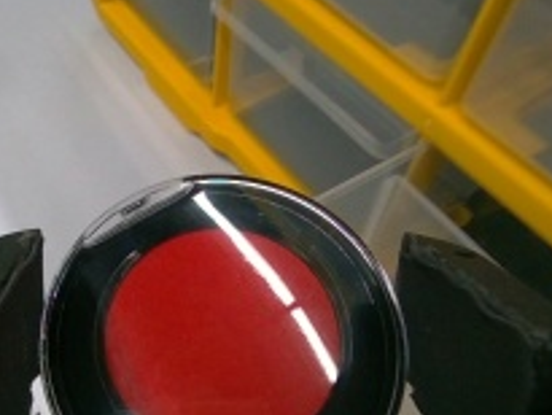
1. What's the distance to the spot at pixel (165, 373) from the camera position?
around 7.9 centimetres
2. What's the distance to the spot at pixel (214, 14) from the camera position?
around 28.7 centimetres
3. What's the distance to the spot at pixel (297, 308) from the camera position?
around 8.6 centimetres
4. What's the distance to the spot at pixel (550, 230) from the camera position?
around 18.7 centimetres
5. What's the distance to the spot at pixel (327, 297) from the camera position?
around 8.7 centimetres
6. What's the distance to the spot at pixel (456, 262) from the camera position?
around 9.2 centimetres
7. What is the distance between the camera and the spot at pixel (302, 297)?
around 8.6 centimetres
